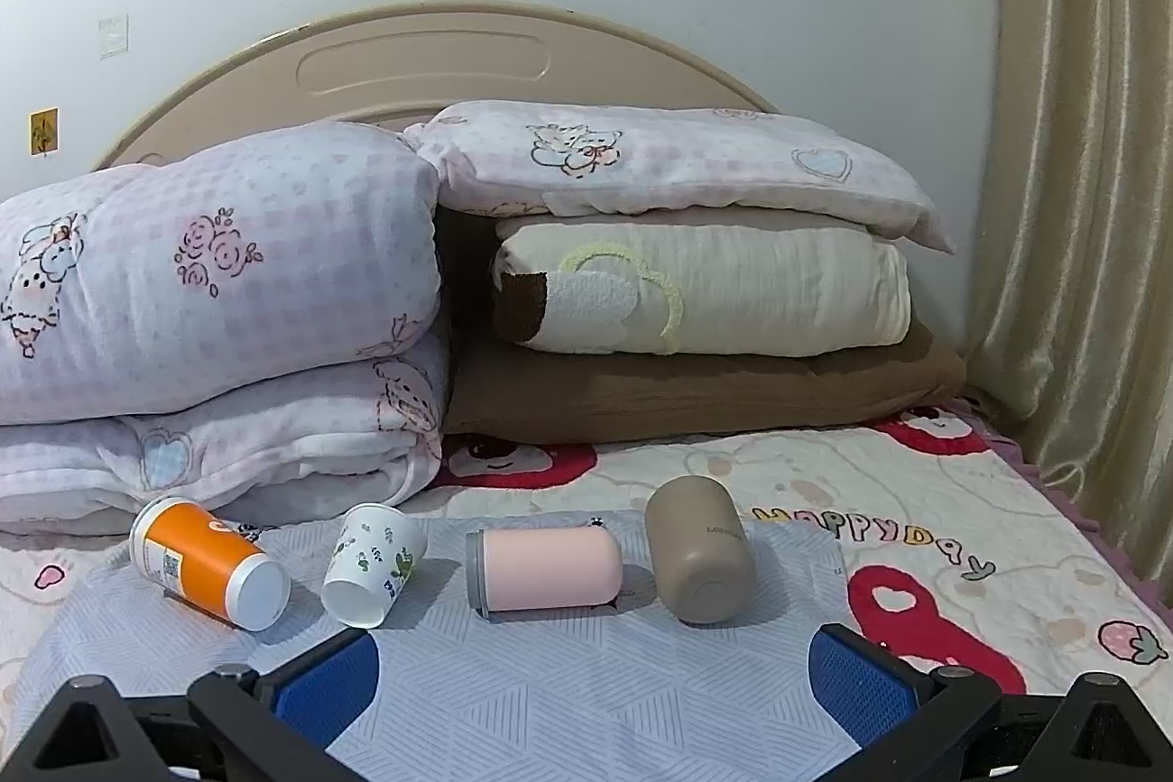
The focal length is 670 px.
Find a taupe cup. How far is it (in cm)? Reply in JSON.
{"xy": [699, 564], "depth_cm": 46.3}
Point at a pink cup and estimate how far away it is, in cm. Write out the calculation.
Pixel: (546, 570)
Endpoints: (466, 575), (624, 566)
Span in the image = √((624 − 466)² + (575 − 566)²) = 158 px
Physical span ≈ 11.5 cm
Distance from the camera = focal length × physical span / span in the image = 670 × 11.5 / 158 = 48.8 cm
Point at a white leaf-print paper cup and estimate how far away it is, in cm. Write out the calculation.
Pixel: (372, 564)
Endpoints: (332, 554), (409, 578)
Span in the image = √((409 − 332)² + (578 − 554)²) = 81 px
Physical span ≈ 6.1 cm
Distance from the camera = focal length × physical span / span in the image = 670 × 6.1 / 81 = 50.5 cm
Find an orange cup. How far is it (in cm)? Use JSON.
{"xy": [207, 564], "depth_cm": 44.4}
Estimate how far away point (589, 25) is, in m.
0.871
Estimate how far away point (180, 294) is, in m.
0.480
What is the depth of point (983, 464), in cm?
72.3
